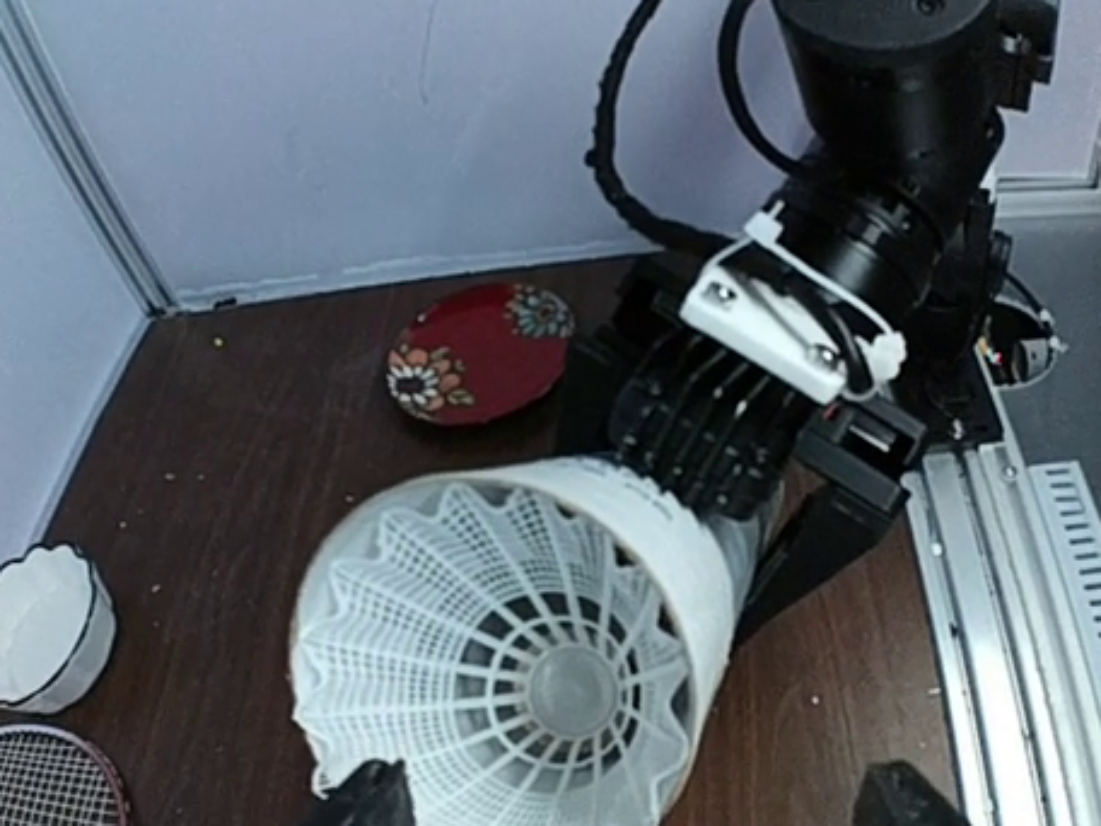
Give me the width of the red patterned dish, please. -> ~15.7 cm
What depth would a depth sensor at the camera report for the white scalloped bowl @ (x=39, y=633)? -> ~50.1 cm
How far off is the red patterned dish from whoever took this picture? -> ~64.7 cm
